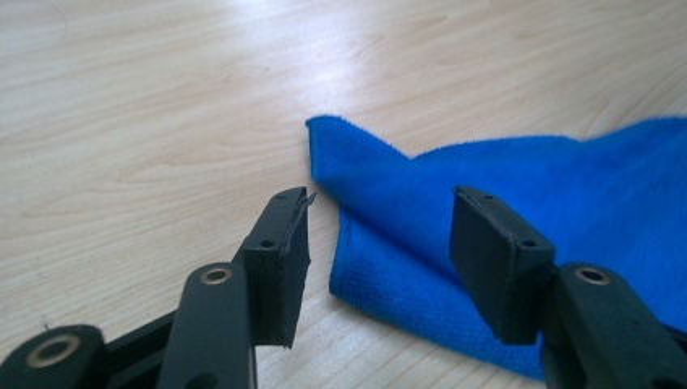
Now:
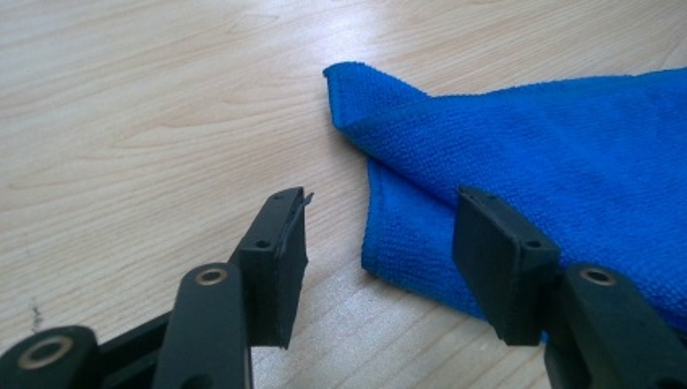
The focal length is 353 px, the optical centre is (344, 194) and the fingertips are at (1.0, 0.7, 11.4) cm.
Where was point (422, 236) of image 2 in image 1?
[380, 268]
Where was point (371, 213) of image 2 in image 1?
[339, 247]
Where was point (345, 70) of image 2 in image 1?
[324, 123]
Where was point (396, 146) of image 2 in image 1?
[365, 193]
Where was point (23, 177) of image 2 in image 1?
[36, 206]
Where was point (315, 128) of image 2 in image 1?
[298, 170]
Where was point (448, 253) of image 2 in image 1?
[401, 282]
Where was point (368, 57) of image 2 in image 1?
[347, 108]
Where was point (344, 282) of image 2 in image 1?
[319, 305]
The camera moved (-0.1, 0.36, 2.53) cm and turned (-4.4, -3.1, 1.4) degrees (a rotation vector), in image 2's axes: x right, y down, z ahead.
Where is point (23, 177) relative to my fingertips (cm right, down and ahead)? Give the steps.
Match in image 1: (36, 206)
Lens distortion: small
Without the rotation = (36, 206) rotated by (4.4, 3.1, -1.4) degrees = (68, 186)
Parallax in x = 68 − 23 = 45 px
Pixels from centre = 68 − 344 = -276 px
Depth = (focal length × move right − pixels from centre × move ahead) ÷ parallax = (353 × (-0.1) − (-276) × 2.53) ÷ 45 = (-35.3 − (-698.28)) ÷ 45 = 662.98 ÷ 45 = 14.7 cm
Right of the camera = (x − centre x) × depth ÷ focal length = (23 − 344) × 14.7 ÷ 353 = -13.4 cm
Down from the camera = (y − centre y) × depth ÷ focal length = (177 − 194) × 14.7 ÷ 353 = -0.7 cm
From the fingertips = (right, down, depth) − fingertips = (-13.4, -0.7, 14.7) − (1.0, 0.7, 11.4) = (-14.4, -1.4, 3.3) cm
Would the fingertips close on that exact spot? no
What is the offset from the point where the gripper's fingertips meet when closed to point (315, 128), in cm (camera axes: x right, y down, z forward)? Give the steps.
Match in image 1: (298, 170)
Lens distortion: small
Without the rotation = (298, 170) rotated by (4.4, 3.1, -1.4) degrees = (316, 144)
Parallax in y = 144 − 128 = 16 px
Pixels from centre = 144 − 194 = -50 px
Depth = (focal length × move down − pixels from centre × move ahead) ÷ parallax = (353 × 0.36 − (-50) × 2.53) ÷ 16 = (127.08 − (-126.5)) ÷ 16 = 253.58 ÷ 16 = 15.8 cm
Right of the camera = (x − centre x) × depth ÷ focal length = (315 − 344) × 15.8 ÷ 353 = -1.3 cm
Down from the camera = (y − centre y) × depth ÷ focal length = (128 − 194) × 15.8 ÷ 353 = -3.0 cm
From the fingertips = (right, down, depth) − fingertips = (-1.3, -3.0, 15.8) − (1.0, 0.7, 11.4) = (-2.3, -3.7, 4.4) cm
Would the fingertips close on that exact spot? no
